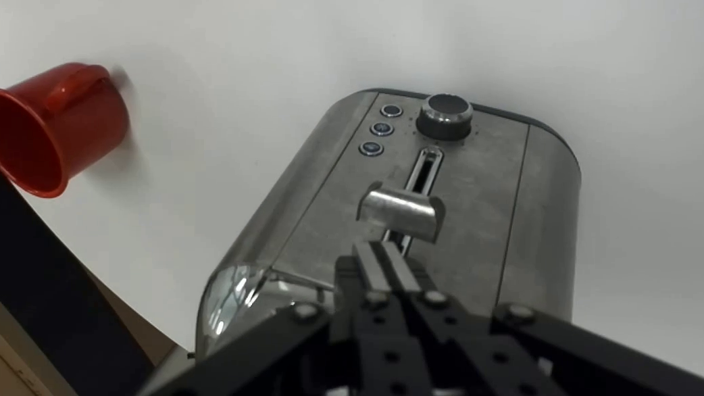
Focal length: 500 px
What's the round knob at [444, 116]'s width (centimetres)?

2.6 cm.

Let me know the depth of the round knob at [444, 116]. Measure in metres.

0.248 m.

